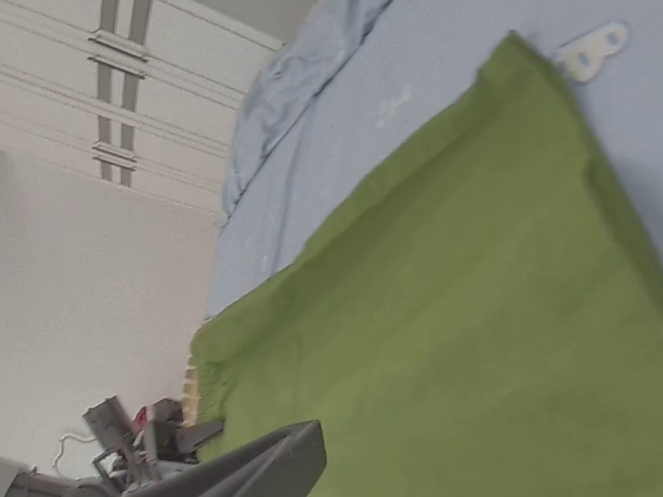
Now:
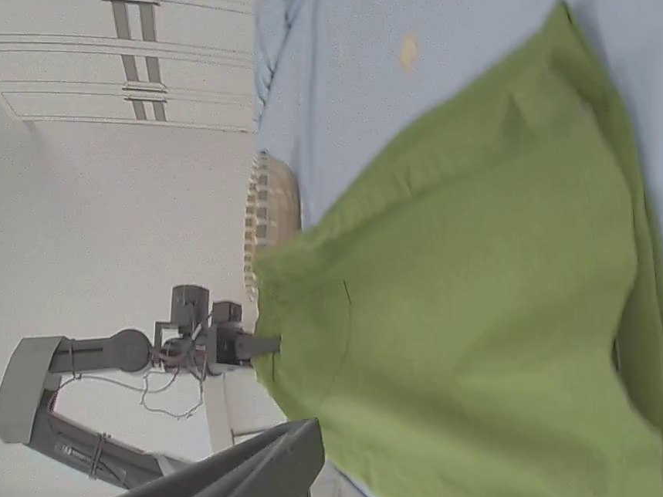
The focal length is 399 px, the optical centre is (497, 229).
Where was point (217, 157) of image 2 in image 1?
[176, 234]
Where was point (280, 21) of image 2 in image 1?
[258, 149]
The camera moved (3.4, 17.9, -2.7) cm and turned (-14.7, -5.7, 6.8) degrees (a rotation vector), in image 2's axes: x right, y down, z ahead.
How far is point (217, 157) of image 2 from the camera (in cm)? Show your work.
In image 1: (176, 234)
Lens distortion: too large to triangulate
Depth by eye ≈ 240.1 cm
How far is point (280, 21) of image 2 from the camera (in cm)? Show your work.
In image 1: (258, 149)
Lens distortion: too large to triangulate
Depth by eye ≈ 85.1 cm
